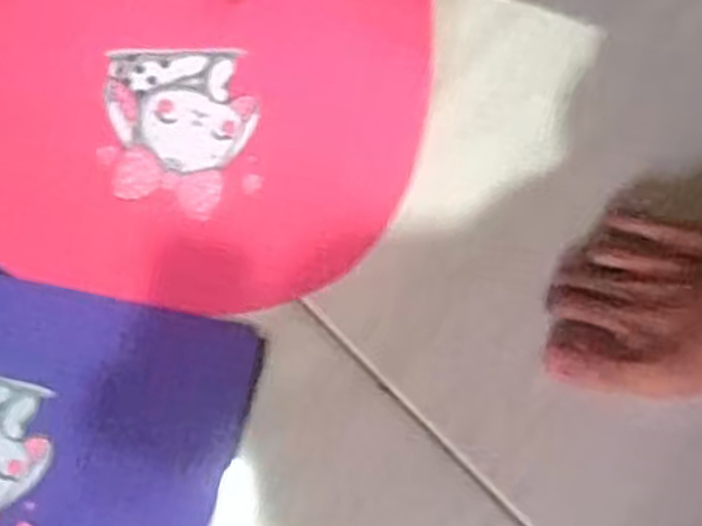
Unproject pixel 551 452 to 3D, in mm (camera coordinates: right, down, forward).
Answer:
(106, 102, 538)

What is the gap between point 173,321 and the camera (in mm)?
521

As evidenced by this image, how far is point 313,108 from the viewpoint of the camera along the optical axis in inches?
21.18

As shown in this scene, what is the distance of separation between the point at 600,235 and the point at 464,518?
0.579ft

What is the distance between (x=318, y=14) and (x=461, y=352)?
0.673ft

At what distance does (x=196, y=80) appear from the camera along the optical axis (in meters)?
0.53

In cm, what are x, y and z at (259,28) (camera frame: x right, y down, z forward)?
(-5.3, -13.1, 52.2)

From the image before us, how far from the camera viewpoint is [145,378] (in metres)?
0.51

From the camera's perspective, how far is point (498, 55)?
57.0cm

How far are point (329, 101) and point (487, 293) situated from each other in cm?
14.1

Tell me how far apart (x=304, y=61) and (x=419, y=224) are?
0.11 meters

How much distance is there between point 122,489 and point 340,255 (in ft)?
0.58

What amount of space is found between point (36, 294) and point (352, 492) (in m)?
0.21

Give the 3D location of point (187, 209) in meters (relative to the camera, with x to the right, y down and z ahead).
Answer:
(-0.095, -0.031, 0.534)

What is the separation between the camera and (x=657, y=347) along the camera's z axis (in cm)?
53.3

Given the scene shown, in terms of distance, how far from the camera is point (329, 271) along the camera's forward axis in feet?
1.78

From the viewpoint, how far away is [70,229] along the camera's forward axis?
52.0cm

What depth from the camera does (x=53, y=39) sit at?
515mm
